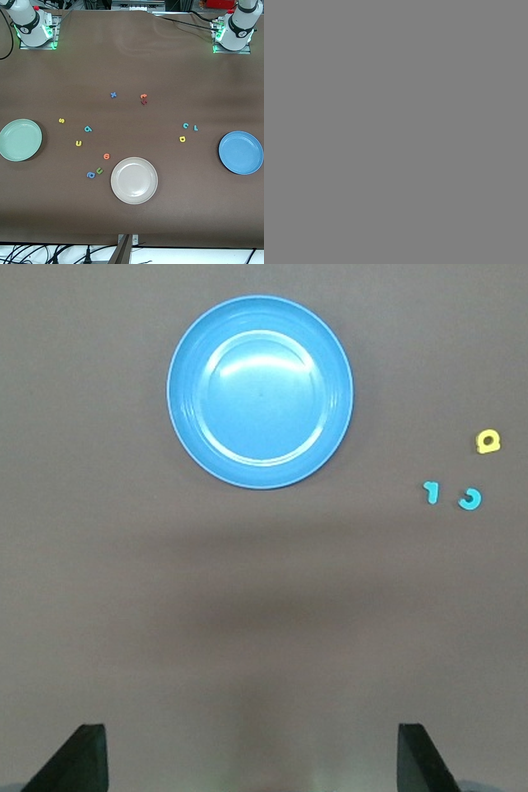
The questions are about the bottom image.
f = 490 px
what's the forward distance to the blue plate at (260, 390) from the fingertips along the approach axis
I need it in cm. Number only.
39.4
